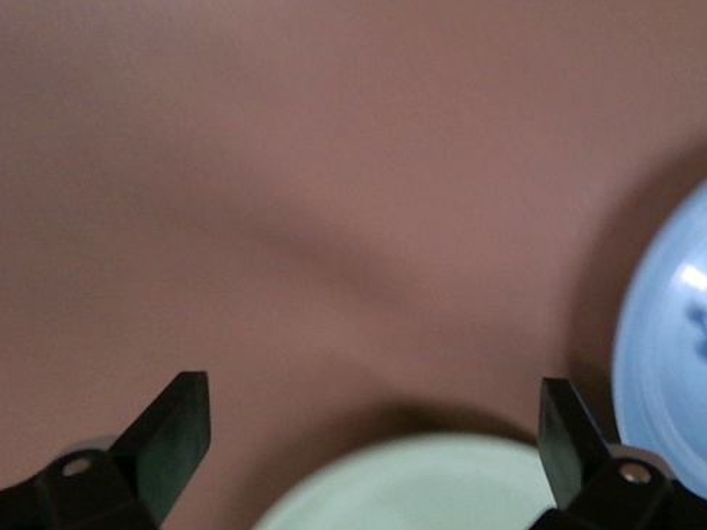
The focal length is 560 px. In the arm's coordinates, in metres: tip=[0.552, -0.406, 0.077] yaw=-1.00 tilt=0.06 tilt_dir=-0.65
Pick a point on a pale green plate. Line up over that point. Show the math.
Pale green plate: pixel (440, 482)
Going straight down, the gripper lands at: (376, 321)
Gap right in the image ≈ 0.026 m
Gap up in the image ≈ -0.073 m
Image right, in the arm's axes = (cos(yaw), sin(yaw)) = (cos(-1.00), sin(-1.00)) = (0.540, -0.841)
Image up, in the arm's axes = (-sin(yaw), cos(yaw)) = (0.841, 0.540)
Move = gap right · image right + gap up · image up = 0.026 · (0.540, -0.841) + (-0.073) · (0.841, 0.540) = (-0.047, -0.061) m
Target = tip + move = (0.552, -0.406) + (-0.047, -0.061) = (0.505, -0.467) m
Length of the move = √((-0.047)² + (-0.061)²) = 0.077 m
Lined up to begin with (within 0.02 m)? 0.077 ≥ 0.02, so no
